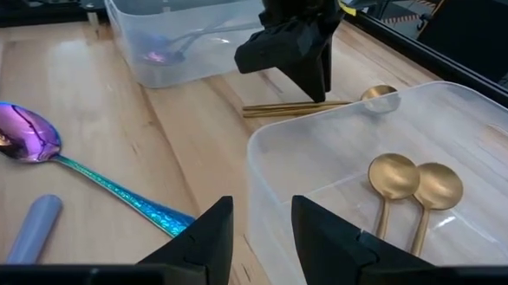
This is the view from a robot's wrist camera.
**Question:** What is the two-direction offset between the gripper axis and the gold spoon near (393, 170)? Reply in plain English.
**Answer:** The gripper should go 113 millimeters to the right and 34 millimeters down.

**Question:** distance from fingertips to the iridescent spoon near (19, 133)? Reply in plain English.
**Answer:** I estimate 215 millimeters.

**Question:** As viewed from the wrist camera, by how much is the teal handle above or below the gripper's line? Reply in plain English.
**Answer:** Jog 57 millimeters down.

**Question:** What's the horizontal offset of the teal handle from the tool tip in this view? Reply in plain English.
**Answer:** Should be 61 millimeters to the left.

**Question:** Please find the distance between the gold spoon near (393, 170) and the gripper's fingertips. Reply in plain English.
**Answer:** It's 164 millimeters.

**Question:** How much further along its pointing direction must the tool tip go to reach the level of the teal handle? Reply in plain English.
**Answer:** Looks like 76 millimeters.

